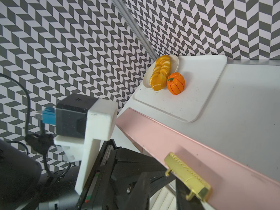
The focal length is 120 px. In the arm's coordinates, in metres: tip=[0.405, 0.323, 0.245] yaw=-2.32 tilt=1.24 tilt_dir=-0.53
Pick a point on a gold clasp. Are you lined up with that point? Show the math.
Gold clasp: at (186, 180)
Going straight down, the gripper lands at: (215, 201)
Offset right in the image ≈ 0.026 m, ignoring height (the point only appears left of the landing spot because of the viewpoint)
Offset up in the image ≈ -0.007 m, ignoring height (the point only appears above the landing spot because of the viewpoint)
Image right, in the arm's axes = (cos(yaw), sin(yaw)) = (cos(-2.32), sin(-2.32)) = (-0.681, -0.732)
Image up, in the arm's axes = (-sin(yaw), cos(yaw)) = (0.732, -0.681)
Move = offset right · image right + offset up · image up = 0.026 · (-0.681, -0.732) + (-0.007) · (0.732, -0.681) = (-0.023, -0.014) m
New position = tip + move = (0.405, 0.323) + (-0.023, -0.014) = (0.382, 0.309) m
Length of the move = √((-0.023)² + (-0.014)²) = 0.027 m
Lined up (within 0.02 m)? 0.027 ≥ 0.02, so no
